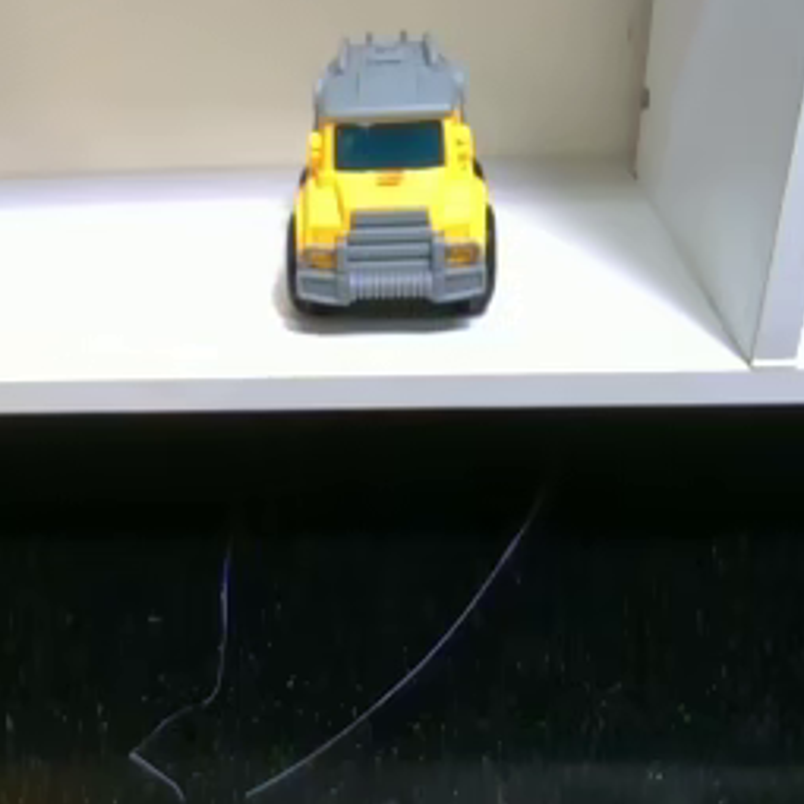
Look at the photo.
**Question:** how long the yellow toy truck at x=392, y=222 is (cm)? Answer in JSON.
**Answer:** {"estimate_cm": 8.5}

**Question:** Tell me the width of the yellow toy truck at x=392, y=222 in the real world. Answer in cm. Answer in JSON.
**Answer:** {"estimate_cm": 5.5}

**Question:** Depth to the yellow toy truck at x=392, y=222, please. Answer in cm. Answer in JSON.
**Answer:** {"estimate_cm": 30.7}

